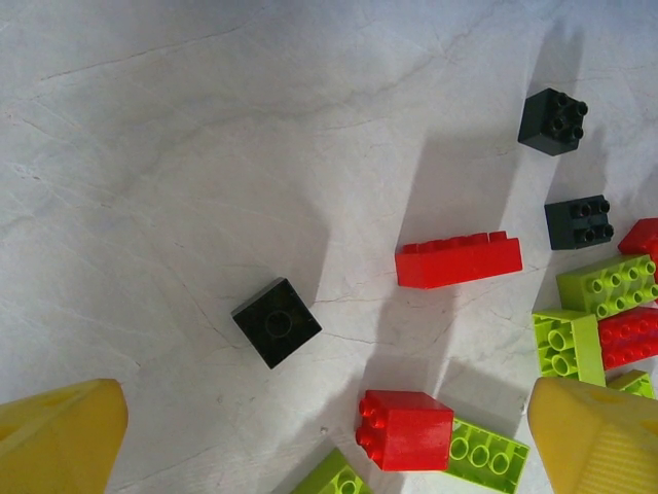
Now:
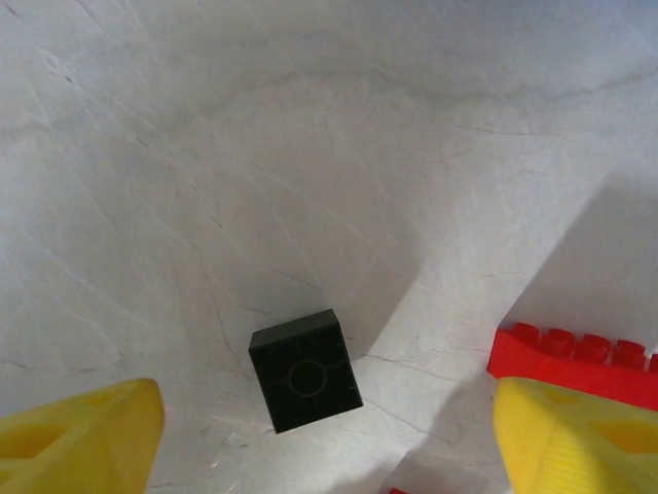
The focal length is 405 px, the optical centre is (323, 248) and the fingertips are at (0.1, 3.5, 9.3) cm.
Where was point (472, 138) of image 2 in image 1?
[332, 135]
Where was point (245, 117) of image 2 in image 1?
[175, 167]
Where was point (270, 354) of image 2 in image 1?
[249, 314]
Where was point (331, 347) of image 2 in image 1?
[287, 297]
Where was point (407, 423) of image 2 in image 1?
[359, 340]
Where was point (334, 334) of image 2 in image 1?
[287, 288]
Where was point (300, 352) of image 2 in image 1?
[268, 307]
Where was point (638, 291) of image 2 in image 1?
[473, 200]
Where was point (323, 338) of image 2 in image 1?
[280, 293]
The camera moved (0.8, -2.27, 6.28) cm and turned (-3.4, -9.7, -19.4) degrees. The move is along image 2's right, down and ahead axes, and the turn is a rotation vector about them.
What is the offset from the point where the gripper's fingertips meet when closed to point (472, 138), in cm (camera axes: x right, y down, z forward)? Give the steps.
In image 1: (332, 135)
Lens distortion: small
Without the rotation = (332, 135) rotated by (3.4, 9.7, 19.4) degrees = (444, 127)
Shift in x = 444 - 472 = -28 px
Pixels from centre = 444 - 323 = 121 px
Depth = (focal length * move right - pixels from centre * move ahead) / shift = (405 * 0.8 - 121 * 6.28) / (-28) = (324 - 759.88) / (-28) = -435.88 / (-28) = 15.6 cm
Right of the camera = (x - centre x) * depth / focal length = (472 - 323) * 15.6 / 405 = 5.7 cm
Down from the camera = (y - centre y) * depth / focal length = (138 - 248) * 15.6 / 405 = -4.2 cm
From the fingertips = (right, down, depth) - fingertips = (5.7, -4.2, 15.6) - (0.1, 3.5, 9.3) = (5.6, -7.7, 6.3) cm
Between the fingers? no
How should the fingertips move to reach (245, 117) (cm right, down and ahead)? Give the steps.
In image 1: (175, 167)
Lens distortion: small
Without the rotation = (175, 167) rotated by (3.4, 9.7, 19.4) degrees = (284, 113)
Shift in x = 284 - 245 = 39 px
Pixels from centre = 284 - 323 = -39 px
Depth = (focal length * move right - pixels from centre * move ahead) / shift = (405 * 0.8 - (-39) * 6.28) / 39 = (324 - (-244.92)) / 39 = 568.92 / 39 = 14.6 cm
Right of the camera = (x - centre x) * depth / focal length = (245 - 323) * 14.6 / 405 = -2.8 cm
Down from the camera = (y - centre y) * depth / focal length = (117 - 248) * 14.6 / 405 = -4.7 cm
From the fingertips = (right, down, depth) - fingertips = (-2.8, -4.7, 14.6) - (0.1, 3.5, 9.3) = (-2.9, -8.2, 5.3) cm
Between the fingers? no
